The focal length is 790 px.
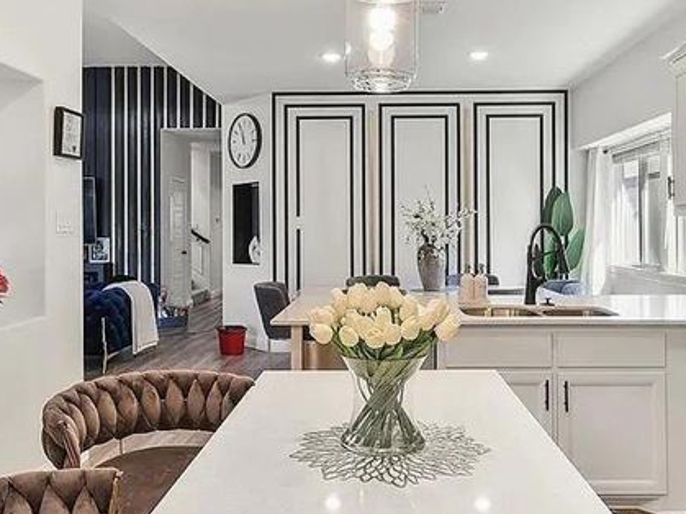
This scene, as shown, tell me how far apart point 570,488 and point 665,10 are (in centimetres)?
425

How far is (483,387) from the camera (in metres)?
2.22

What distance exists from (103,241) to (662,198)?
249 inches

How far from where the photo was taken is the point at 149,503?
2133 millimetres

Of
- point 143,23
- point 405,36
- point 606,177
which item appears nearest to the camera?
point 405,36

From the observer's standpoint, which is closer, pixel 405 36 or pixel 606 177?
pixel 405 36

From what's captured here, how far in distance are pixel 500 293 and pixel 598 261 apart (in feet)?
3.16

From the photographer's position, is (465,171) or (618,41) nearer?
(618,41)

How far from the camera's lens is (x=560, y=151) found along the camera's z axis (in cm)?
788

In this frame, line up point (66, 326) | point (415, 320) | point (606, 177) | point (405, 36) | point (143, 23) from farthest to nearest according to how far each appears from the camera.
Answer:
point (606, 177)
point (143, 23)
point (66, 326)
point (405, 36)
point (415, 320)

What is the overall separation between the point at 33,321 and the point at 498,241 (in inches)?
203

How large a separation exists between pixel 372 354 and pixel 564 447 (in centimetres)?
229

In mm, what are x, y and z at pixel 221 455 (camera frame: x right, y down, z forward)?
(-241, 397, 1610)

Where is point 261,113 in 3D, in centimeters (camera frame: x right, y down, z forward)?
(-83, -148, 812)

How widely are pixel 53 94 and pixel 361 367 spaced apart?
10.0 ft

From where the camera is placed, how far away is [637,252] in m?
6.35

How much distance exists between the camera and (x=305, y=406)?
2.07 meters

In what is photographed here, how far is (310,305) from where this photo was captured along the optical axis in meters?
4.38

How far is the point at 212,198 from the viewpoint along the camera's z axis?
12395 mm

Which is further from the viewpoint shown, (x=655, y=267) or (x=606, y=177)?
(x=606, y=177)

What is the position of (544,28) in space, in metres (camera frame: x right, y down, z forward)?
(1.39, -1.57, 5.34)

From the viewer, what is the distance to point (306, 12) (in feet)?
16.2

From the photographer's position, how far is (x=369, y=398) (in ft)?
5.29
